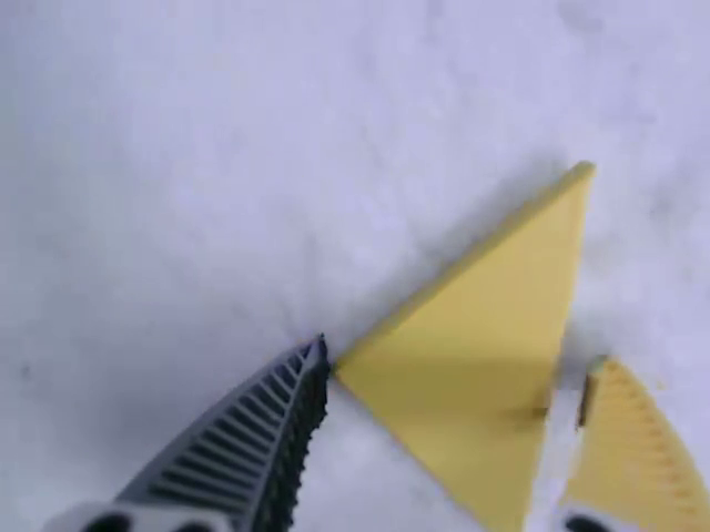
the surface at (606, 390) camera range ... 4.1 in
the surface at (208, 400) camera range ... 4.9 in
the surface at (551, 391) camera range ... 4.6 in
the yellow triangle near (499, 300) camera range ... 4.2 in
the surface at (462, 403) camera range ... 4.5 in
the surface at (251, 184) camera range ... 4.3 in
